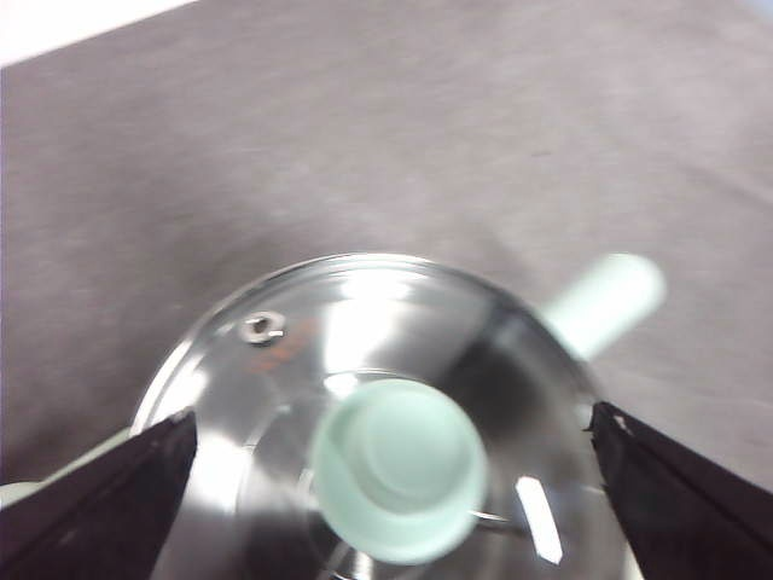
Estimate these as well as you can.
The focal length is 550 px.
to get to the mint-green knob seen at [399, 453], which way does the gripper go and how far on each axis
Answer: left by 0.0 cm / down by 1.4 cm / forward by 0.8 cm
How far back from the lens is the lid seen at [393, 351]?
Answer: approximately 21.4 cm
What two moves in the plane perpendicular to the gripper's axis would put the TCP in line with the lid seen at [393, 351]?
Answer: left by 0.2 cm / down by 2.6 cm
